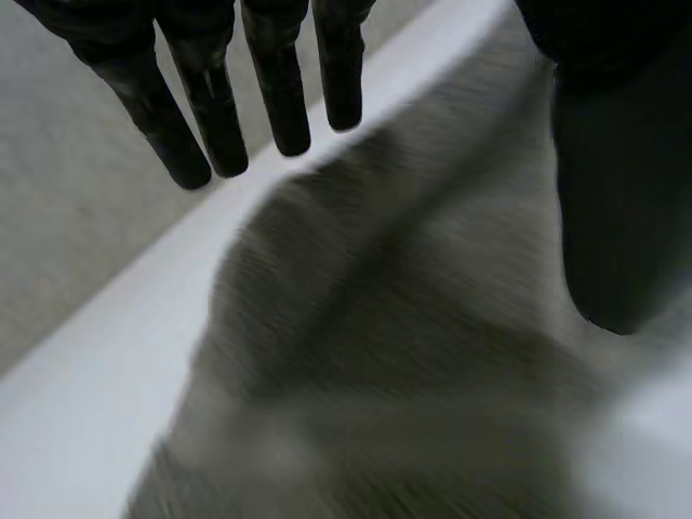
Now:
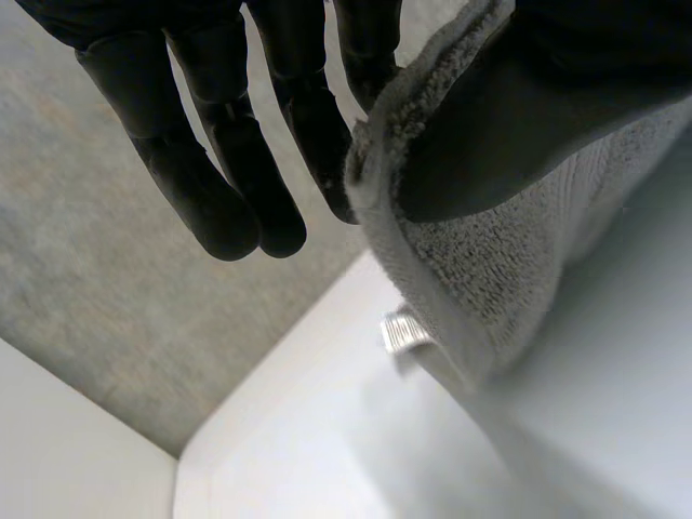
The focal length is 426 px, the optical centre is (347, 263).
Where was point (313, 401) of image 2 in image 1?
[67, 387]
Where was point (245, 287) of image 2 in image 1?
[24, 256]
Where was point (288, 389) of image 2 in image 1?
[53, 373]
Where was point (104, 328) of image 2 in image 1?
out of view
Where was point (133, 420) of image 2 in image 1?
out of view
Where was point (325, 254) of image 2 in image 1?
[129, 226]
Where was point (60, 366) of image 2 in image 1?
out of view
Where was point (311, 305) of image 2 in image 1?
[110, 280]
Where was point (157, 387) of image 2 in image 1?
out of view
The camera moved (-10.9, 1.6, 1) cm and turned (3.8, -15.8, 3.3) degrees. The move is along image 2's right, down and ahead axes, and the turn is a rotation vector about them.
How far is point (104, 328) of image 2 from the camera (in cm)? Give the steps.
Same point in image 1: out of view, so can't triangulate
Estimated depth: about 60.0 cm
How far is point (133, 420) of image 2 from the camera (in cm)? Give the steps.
Same point in image 1: out of view, so can't triangulate
Estimated depth: about 62.7 cm
